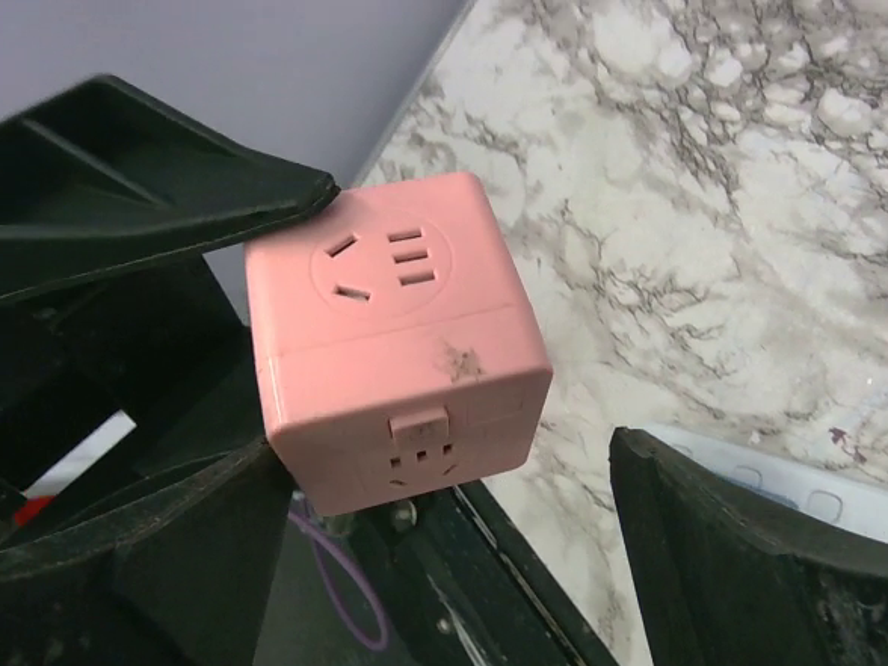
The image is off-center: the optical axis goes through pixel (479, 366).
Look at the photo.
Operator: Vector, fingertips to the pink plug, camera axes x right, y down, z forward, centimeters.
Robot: (-0.8, -1.9, -3.5)
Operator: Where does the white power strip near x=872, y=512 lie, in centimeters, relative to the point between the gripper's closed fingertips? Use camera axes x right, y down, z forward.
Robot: (21.2, 5.7, 15.8)
